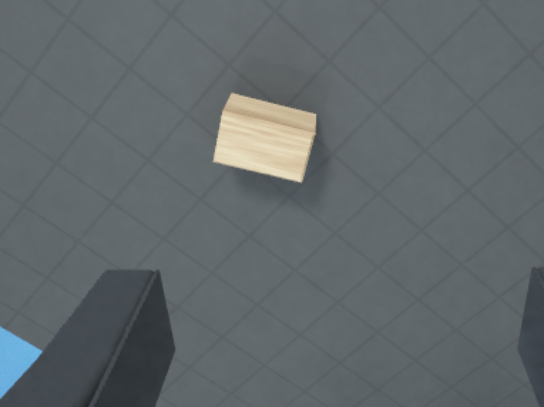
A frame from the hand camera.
Prompt: Figure out the distance from the fingertips to the block.
A: 43 millimetres B: 77 millimetres C: 248 millimetres D: 138 millimetres
Response: D: 138 millimetres

Prompt: Figure out the distance from the fingertips to the spot at column 437, row 127.
A: 285 millimetres B: 168 millimetres
Response: B: 168 millimetres

